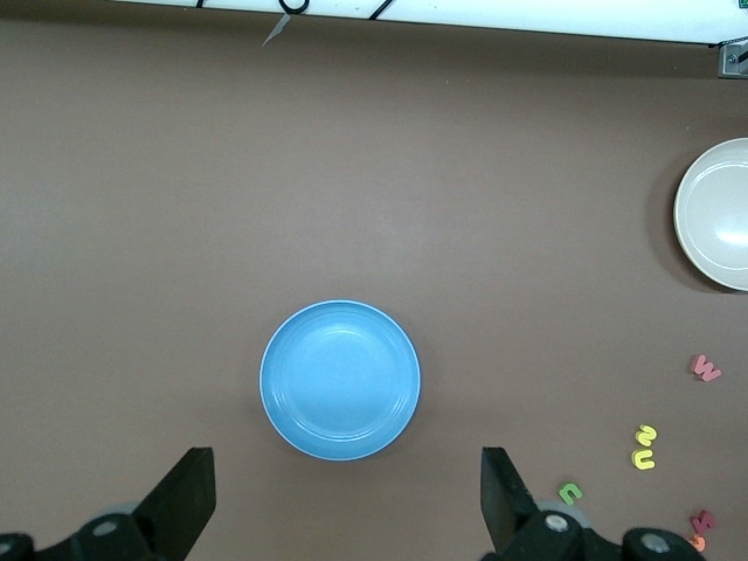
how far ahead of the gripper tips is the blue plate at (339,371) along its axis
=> 40.5 cm
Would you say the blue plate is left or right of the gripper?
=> left
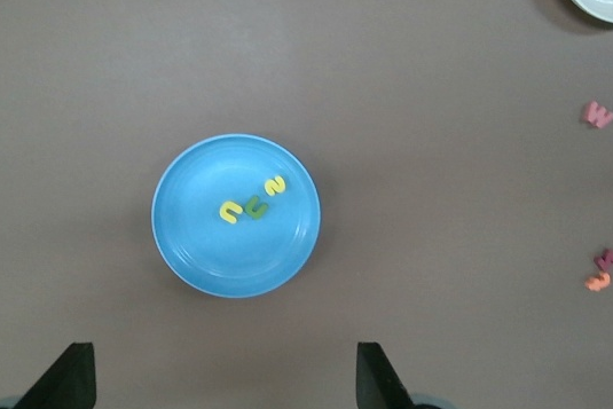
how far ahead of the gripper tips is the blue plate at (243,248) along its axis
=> 38.0 cm
